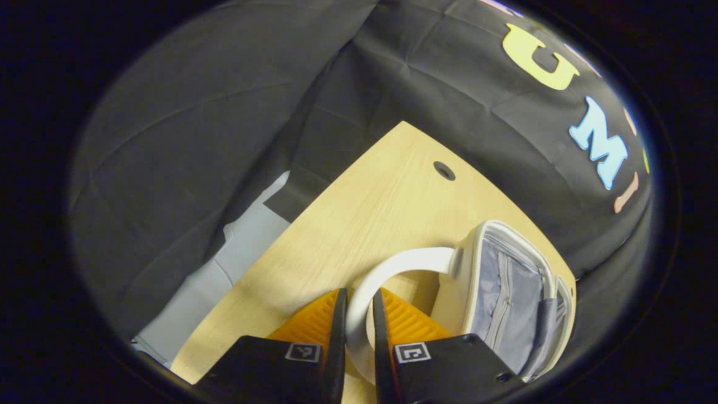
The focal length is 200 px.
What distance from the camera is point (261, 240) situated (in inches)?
39.49

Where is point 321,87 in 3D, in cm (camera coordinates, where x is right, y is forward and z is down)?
(-17.4, 76.1, -60.8)

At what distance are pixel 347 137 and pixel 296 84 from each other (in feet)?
1.31

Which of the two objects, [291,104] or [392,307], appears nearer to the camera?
[392,307]

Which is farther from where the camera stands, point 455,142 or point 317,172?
point 317,172

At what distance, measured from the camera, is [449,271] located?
0.17 metres

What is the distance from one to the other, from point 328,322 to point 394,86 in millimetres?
894

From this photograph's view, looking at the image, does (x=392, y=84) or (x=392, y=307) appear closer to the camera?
(x=392, y=307)

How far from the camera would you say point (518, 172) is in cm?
64.6

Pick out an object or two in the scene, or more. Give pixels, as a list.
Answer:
- white handle (390,269)

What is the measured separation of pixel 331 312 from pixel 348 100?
94.1 cm

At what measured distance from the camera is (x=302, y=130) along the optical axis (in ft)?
3.20

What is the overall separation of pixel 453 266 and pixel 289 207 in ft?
3.66

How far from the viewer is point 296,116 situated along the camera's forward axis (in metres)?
0.78

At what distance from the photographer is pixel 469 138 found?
0.69 metres

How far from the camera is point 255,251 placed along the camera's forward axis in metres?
0.96

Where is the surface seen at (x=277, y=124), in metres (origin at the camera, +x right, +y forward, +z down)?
(-0.333, 0.700, -0.362)

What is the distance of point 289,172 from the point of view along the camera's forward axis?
3.889ft
